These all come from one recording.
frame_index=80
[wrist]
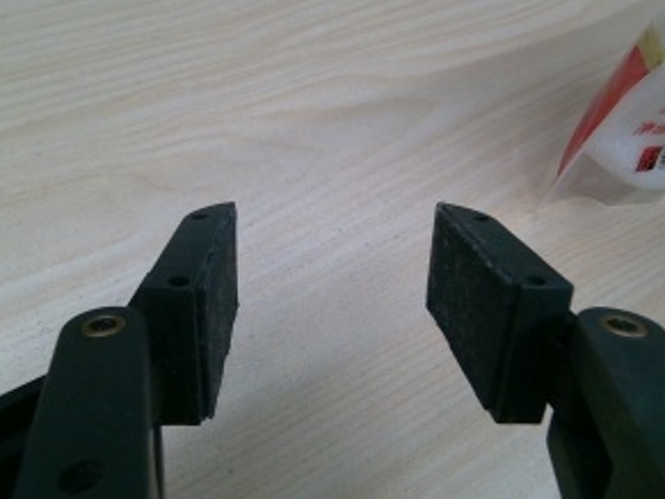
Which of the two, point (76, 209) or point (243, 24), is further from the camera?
point (243, 24)

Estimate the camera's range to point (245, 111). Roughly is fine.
19 centimetres

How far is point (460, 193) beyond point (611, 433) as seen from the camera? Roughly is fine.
12 centimetres

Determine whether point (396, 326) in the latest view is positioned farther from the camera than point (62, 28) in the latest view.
no

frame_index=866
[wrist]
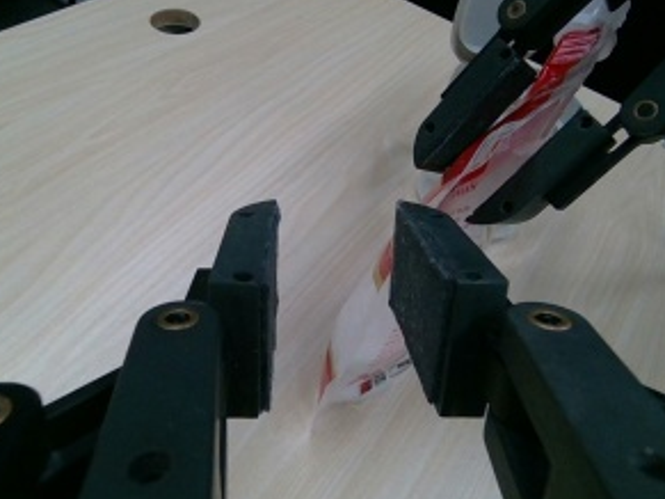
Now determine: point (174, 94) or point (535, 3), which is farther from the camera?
point (174, 94)

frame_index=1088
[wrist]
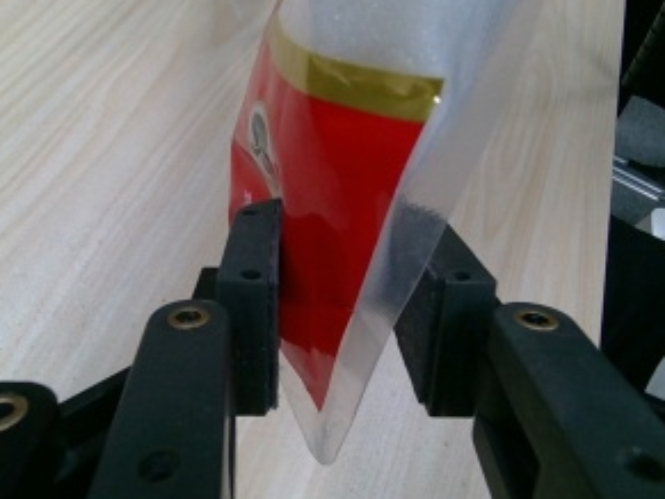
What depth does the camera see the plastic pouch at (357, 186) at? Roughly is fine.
8 centimetres

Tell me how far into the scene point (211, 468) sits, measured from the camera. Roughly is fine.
5 centimetres

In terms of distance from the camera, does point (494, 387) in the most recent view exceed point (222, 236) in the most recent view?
no

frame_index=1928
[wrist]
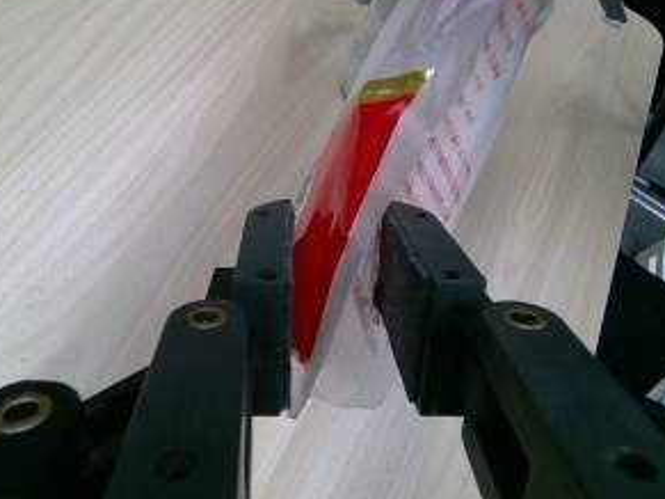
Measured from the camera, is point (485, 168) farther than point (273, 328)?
yes

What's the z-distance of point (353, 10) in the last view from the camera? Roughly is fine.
36 centimetres

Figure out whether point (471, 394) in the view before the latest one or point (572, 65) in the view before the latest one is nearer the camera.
point (471, 394) in the view before the latest one

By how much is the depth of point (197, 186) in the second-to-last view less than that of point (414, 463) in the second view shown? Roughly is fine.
4 centimetres

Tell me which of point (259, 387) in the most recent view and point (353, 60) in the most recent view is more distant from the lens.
point (353, 60) in the most recent view

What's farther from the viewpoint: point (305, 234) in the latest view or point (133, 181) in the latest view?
point (133, 181) in the latest view

